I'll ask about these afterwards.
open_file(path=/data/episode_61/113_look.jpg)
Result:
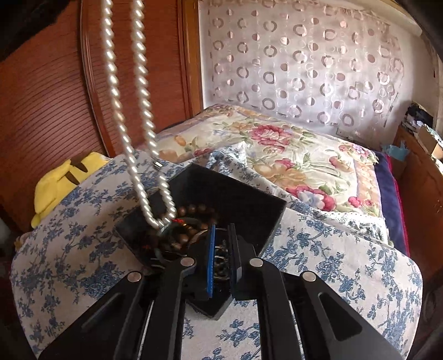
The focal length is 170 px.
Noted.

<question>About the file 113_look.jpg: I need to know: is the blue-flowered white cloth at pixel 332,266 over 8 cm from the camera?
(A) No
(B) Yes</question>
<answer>B</answer>
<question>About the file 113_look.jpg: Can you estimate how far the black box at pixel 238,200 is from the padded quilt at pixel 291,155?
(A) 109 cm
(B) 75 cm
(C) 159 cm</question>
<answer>B</answer>
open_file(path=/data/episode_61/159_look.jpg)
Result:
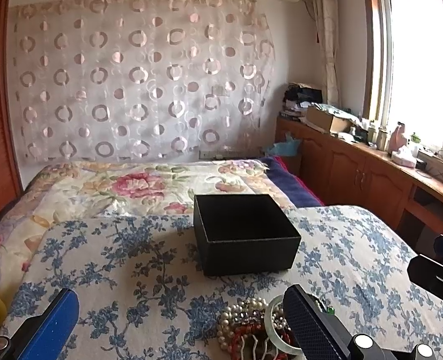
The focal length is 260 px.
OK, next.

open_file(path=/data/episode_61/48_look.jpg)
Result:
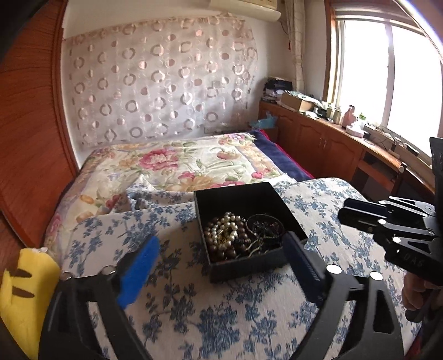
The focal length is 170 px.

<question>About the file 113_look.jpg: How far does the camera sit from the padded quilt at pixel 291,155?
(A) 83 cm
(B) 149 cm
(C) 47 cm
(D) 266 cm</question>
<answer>A</answer>
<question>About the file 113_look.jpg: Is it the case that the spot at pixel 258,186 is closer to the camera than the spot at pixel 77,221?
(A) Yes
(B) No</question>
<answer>B</answer>
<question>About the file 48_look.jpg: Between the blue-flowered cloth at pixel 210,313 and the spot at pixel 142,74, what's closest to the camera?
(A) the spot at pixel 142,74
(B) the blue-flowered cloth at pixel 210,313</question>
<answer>B</answer>
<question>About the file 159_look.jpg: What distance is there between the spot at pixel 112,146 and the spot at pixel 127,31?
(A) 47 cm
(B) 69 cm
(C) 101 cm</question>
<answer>C</answer>
